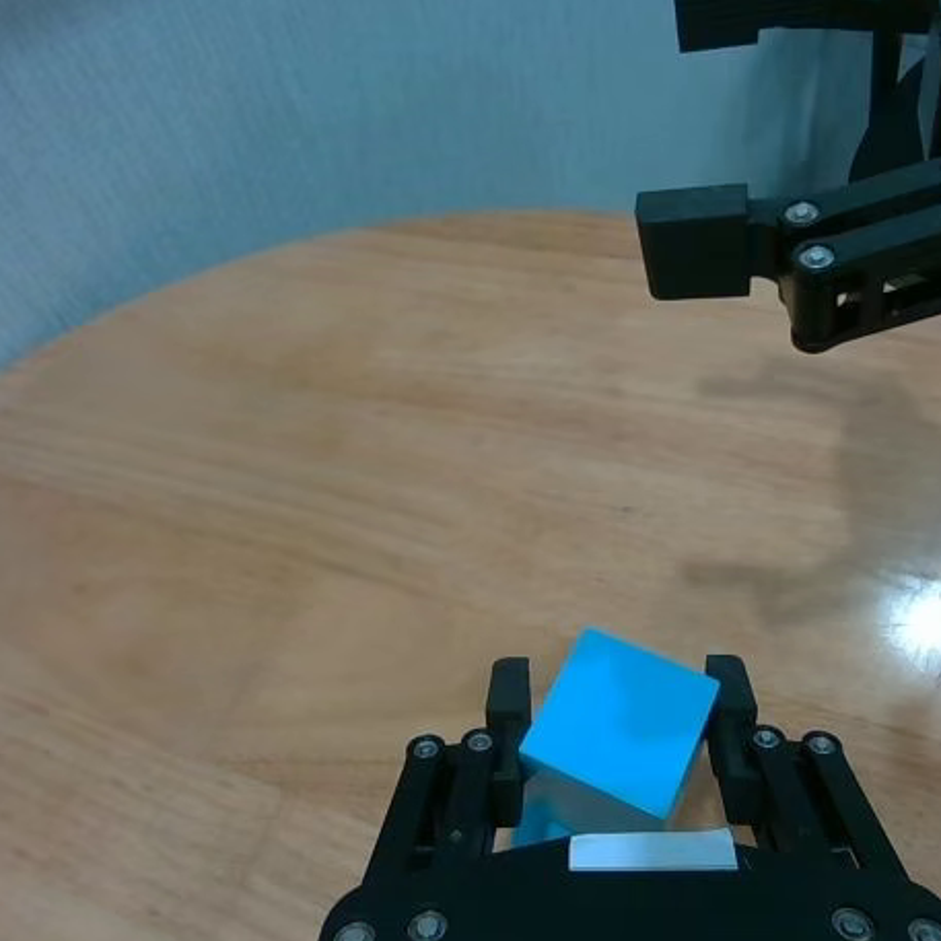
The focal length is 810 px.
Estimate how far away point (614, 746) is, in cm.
14.2
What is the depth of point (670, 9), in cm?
77.8
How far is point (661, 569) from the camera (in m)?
0.284
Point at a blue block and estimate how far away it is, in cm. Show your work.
Position in the image: (610, 746)
Opposite edges: (531, 726), (682, 786)
Apparent size = √((682 − 531)² + (786 − 726)²) = 162 px
Actual size ≈ 2.8 cm
Depth = focal length × actual size / apparent size = 810 × 2.8 / 162 = 14.0 cm
